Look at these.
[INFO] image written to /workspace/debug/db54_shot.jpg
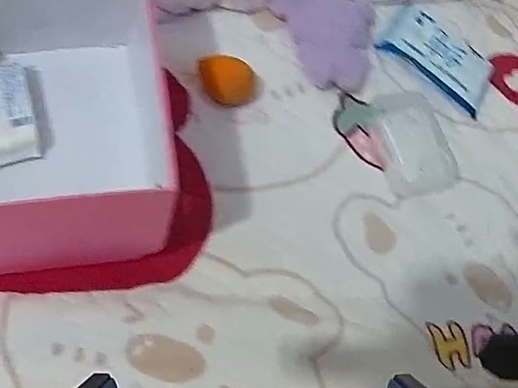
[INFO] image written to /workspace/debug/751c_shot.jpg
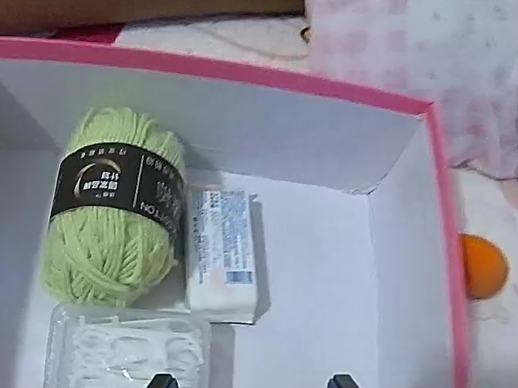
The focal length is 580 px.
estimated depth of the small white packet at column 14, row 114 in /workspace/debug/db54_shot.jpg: 0.409m.
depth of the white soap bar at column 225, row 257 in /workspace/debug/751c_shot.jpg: 0.354m.
